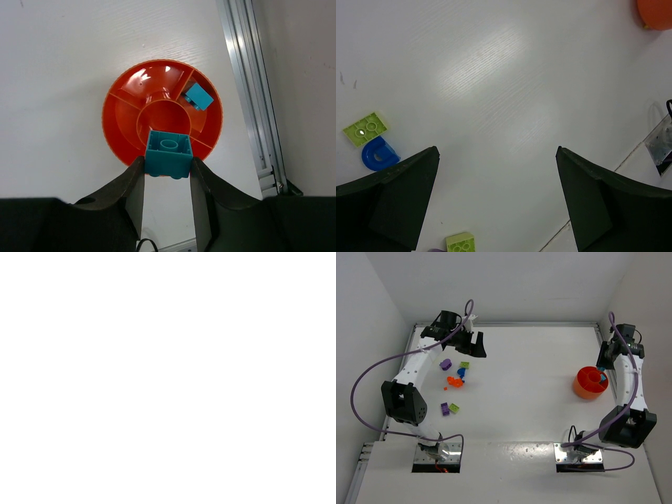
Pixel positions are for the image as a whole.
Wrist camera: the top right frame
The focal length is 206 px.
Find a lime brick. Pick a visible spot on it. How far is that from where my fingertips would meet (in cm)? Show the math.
Where the fingertips would meet: at (496, 151), depth ~ 14.9 cm
Lime brick: at (366, 128), depth ~ 28.9 cm
Forward = object depth - fingertip depth = 28.9 - 14.9 = 14.0 cm
Right of the fingertips ~ -19.1 cm
Down from the fingertips ~ -1.5 cm
Straight-line distance = sqrt(forward**2 + right**2 + down**2) = sqrt(14.0**2 + (-19.1)**2 + (-1.5)**2) = 23.7 cm
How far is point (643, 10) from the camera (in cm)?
44.3
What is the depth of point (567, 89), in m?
0.422
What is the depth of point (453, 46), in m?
0.334
